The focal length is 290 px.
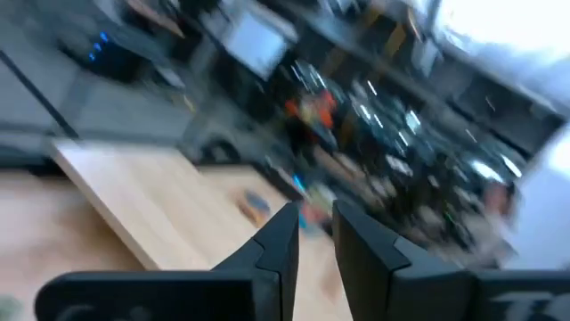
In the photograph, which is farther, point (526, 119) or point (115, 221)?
point (526, 119)

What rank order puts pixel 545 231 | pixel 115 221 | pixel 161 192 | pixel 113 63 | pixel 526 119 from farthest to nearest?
1. pixel 113 63
2. pixel 526 119
3. pixel 545 231
4. pixel 161 192
5. pixel 115 221

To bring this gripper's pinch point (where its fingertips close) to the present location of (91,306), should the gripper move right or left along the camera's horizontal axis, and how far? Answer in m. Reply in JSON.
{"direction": "left", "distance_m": 0.035}

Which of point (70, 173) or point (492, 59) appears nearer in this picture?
point (70, 173)

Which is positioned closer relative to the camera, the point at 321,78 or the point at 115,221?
the point at 115,221

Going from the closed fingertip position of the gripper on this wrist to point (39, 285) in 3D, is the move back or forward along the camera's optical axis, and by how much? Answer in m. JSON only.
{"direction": "forward", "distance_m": 0.120}

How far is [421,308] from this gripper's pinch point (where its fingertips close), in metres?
0.063

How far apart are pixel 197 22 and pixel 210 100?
1.004m

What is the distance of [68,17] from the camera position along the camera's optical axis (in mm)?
2923

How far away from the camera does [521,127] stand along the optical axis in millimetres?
2743

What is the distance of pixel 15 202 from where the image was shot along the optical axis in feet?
0.907

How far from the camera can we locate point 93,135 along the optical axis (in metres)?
2.004

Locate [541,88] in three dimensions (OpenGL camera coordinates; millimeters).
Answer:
(2367, 699, -2666)

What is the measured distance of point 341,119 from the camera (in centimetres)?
319.3

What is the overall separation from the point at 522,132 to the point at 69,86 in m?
4.123

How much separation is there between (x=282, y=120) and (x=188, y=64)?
1510mm

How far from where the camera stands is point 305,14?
11.116 feet

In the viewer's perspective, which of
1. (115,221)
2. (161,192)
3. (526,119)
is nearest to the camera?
(115,221)

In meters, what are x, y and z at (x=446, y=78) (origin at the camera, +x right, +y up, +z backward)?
(1.643, 0.874, -2.960)

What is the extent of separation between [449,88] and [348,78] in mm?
1046

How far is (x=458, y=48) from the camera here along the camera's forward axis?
2883mm

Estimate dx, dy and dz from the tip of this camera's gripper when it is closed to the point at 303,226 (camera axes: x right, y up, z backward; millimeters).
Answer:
(26, -126, -564)

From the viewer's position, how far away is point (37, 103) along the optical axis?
1946 mm

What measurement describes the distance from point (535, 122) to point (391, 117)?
1297 mm

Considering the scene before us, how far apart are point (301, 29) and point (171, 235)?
3532 millimetres

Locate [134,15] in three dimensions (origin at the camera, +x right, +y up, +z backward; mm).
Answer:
(-1716, 1659, -3206)

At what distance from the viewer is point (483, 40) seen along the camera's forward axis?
279.1 cm
